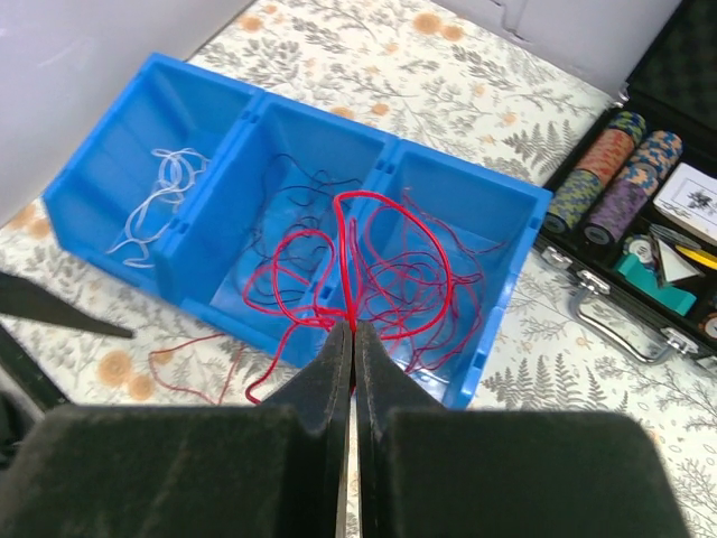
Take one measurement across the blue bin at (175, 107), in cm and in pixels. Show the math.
True size ≈ 24.0 cm
Edges: (90, 262), (193, 66)
Size in the image = √((193 − 90)² + (262 − 66)²) = 221 px
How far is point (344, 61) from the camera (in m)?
0.610
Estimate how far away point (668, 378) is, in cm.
44.5
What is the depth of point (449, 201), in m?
0.468
